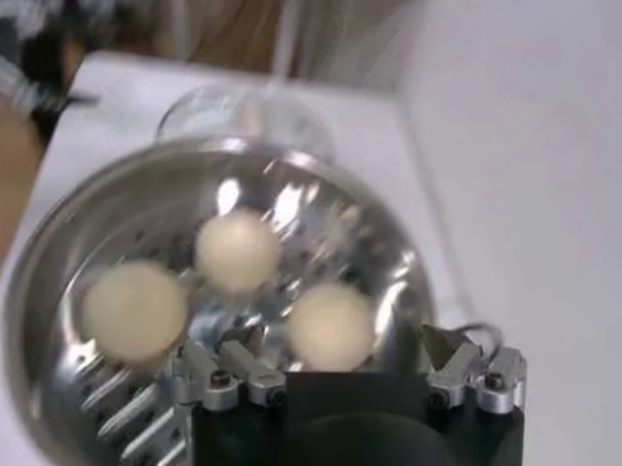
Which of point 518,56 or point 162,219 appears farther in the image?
point 518,56

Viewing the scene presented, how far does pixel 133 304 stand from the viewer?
1.006 ft

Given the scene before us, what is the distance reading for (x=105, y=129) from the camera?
0.65 m

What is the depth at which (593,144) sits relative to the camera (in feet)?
1.31

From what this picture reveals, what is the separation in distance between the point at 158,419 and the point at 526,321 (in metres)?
0.40

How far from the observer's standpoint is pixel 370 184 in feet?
2.29

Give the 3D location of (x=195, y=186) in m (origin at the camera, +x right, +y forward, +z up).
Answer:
(-0.113, 0.413, 0.046)

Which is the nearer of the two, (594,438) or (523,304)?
(594,438)

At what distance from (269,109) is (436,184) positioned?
0.32m

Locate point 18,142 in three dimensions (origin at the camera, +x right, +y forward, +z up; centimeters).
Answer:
(-105.9, 152.5, 32.8)

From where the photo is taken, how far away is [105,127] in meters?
0.65

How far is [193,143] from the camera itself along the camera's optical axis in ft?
1.23

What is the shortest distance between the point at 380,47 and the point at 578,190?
710mm

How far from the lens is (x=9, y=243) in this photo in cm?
128.9

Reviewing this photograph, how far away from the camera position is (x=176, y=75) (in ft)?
2.48

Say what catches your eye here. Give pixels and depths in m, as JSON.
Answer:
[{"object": "steamer", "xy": [53, 253], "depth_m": 0.313}]

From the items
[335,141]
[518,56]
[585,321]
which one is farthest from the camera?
[335,141]

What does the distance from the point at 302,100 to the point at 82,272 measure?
0.55 m
